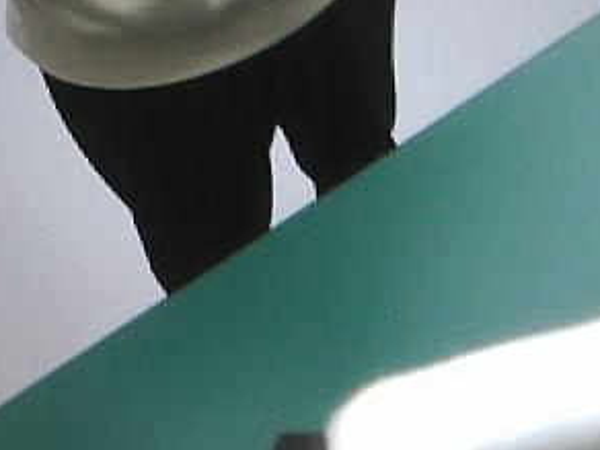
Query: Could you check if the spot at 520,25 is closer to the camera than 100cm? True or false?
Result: False.
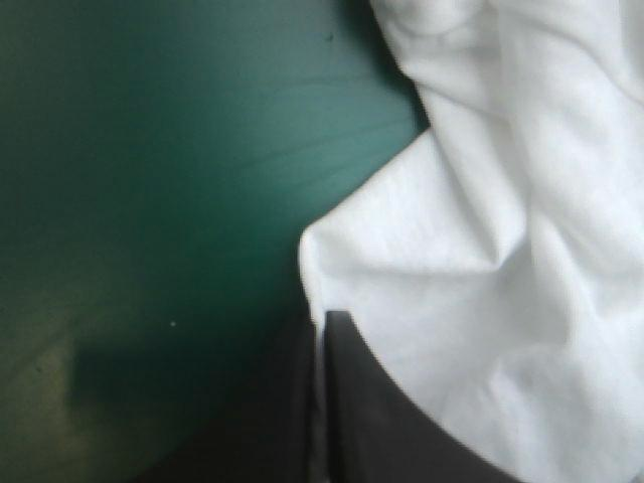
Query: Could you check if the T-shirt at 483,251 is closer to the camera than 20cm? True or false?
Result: True.
